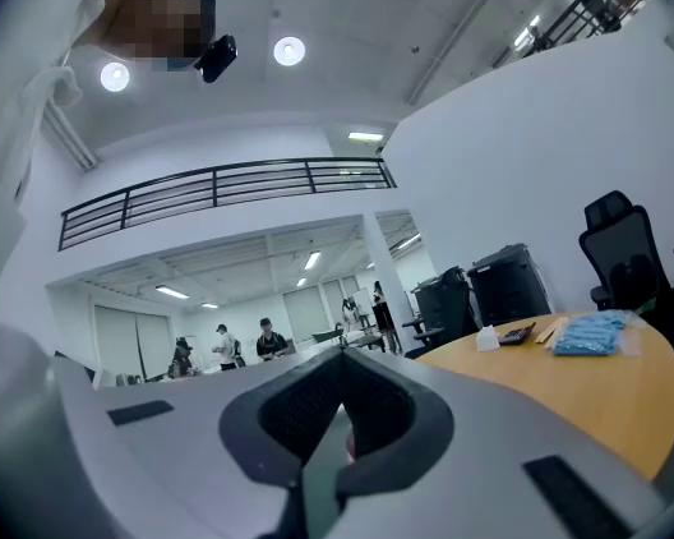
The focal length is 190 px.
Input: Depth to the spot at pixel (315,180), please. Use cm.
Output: I'd say 298.3 cm.
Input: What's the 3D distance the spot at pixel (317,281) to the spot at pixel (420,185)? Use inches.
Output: It's about 156.9 in.
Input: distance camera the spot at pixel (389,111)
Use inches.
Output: The camera is 153.8 in from the spot at pixel (389,111).
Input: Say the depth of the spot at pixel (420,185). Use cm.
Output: Somewhere near 261.9 cm.
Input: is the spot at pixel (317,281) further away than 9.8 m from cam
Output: no
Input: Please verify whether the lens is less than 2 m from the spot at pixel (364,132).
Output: no
